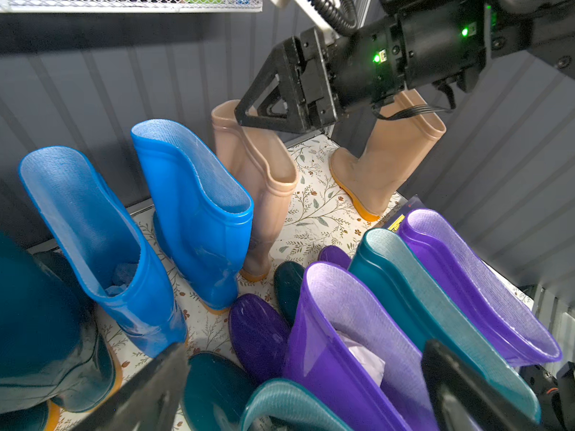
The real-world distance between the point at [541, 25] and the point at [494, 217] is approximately five hundred ninety-four millimetres.
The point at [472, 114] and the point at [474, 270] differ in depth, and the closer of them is the point at [474, 270].
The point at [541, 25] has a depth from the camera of one hundred twenty-six millimetres.
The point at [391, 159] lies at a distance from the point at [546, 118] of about two hundred ninety-nine millimetres.
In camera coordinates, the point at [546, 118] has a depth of four hundred thirty-two millimetres.
